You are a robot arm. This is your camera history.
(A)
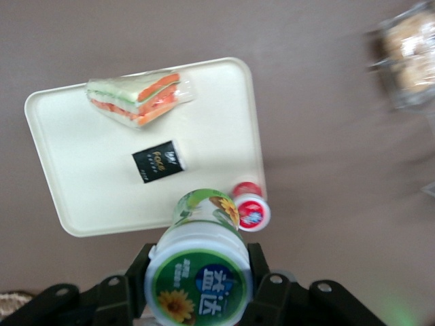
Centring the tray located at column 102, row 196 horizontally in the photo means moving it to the right.
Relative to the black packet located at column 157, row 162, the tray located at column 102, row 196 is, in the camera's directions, 4.5 inches left, 2.4 inches down and 2.0 inches forward.
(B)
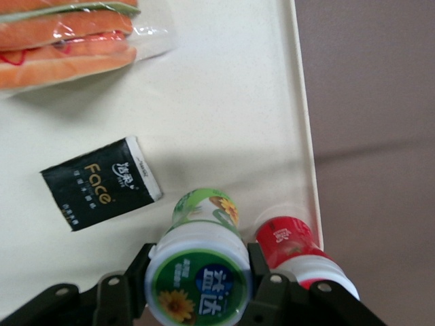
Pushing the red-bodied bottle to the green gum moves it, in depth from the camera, closer
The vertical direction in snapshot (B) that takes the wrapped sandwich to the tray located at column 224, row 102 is down.
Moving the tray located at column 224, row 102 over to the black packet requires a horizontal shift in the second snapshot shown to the left.
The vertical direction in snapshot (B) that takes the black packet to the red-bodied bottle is down.
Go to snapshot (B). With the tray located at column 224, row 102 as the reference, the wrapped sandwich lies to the left in the picture.
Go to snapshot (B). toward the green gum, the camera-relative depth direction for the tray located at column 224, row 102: closer
